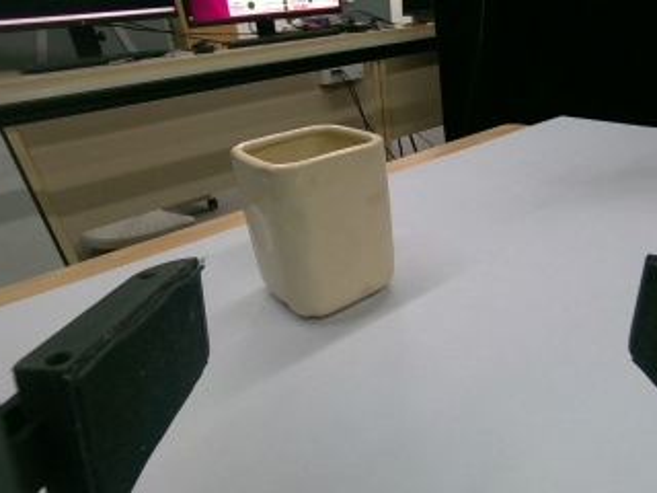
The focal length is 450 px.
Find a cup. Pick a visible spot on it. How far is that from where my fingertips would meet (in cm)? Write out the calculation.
Where the fingertips would meet: pixel (408, 276), depth ~ 11.4 cm
Cup: pixel (311, 169), depth ~ 24.7 cm
Ahead = object depth - fingertip depth = 24.7 - 11.4 = 13.3 cm
Right of the fingertips ~ -4.3 cm
Down from the fingertips ~ -5.0 cm
Distance = sqrt(ahead**2 + right**2 + down**2) = sqrt(13.3**2 + (-4.3)**2 + (-5.0)**2) = 14.8 cm
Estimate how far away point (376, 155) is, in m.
0.27
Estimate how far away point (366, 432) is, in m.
0.21
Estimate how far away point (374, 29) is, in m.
1.74
